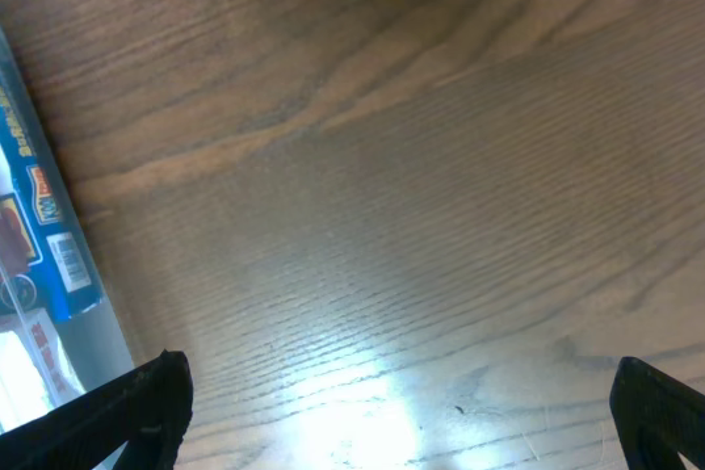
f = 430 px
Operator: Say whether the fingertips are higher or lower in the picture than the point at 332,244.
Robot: lower
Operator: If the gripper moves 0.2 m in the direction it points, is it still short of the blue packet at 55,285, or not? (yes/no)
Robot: no
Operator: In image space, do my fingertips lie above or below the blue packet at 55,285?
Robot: below
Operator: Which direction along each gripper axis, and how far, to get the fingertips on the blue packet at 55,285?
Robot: left by 0.196 m, down by 0.055 m, forward by 0.132 m
